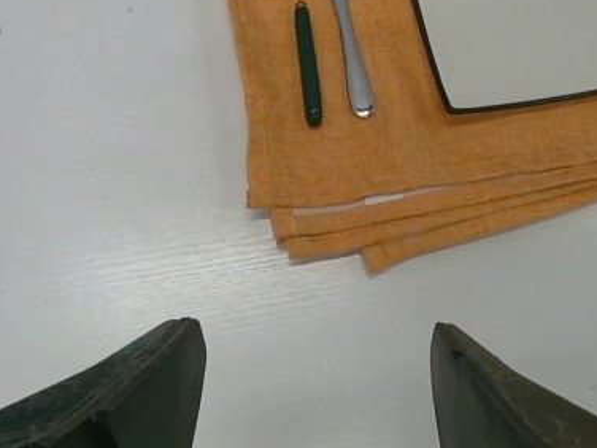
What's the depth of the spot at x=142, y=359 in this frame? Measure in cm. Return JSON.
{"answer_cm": 11.2}
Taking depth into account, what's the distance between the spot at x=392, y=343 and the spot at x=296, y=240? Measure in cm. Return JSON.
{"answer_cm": 9.6}
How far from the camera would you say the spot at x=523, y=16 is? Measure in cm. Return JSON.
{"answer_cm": 43.9}
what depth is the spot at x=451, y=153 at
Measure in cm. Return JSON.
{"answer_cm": 42.6}
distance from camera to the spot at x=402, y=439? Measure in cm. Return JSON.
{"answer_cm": 40.7}
